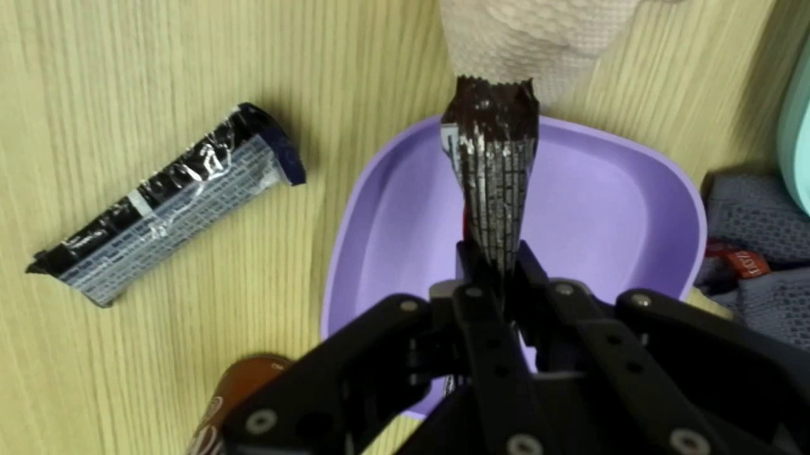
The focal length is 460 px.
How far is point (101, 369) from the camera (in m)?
0.288
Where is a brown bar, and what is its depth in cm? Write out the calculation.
Position in the image: (497, 170)
Opposite edges: (481, 256), (492, 83)
Apparent size = √((492 − 481)² + (256 − 83)²) = 173 px
Actual size ≈ 5.4 cm
Distance from the camera = focal length × actual size ÷ apparent size = 460 × 5.4 ÷ 173 = 14.4 cm
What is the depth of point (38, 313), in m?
0.270
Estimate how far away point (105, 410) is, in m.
0.302
